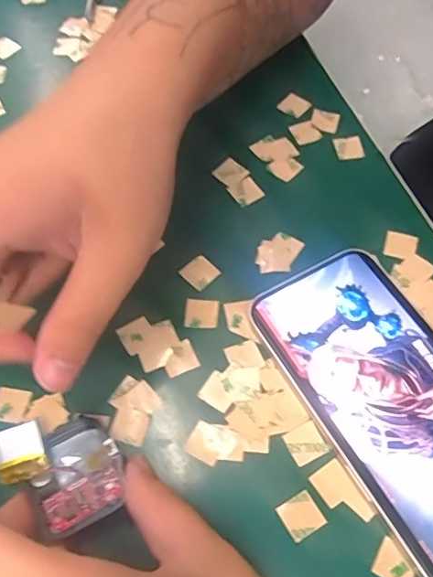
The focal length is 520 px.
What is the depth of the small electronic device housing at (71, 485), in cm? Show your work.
Edges: (75, 416), (75, 533)
True size ≈ 4.7 cm
Apparent size = 533 − 416 = 117 px
Depth = focal length × true size ÷ apparent size = 520 × 4.7 ÷ 117 = 20.9 cm
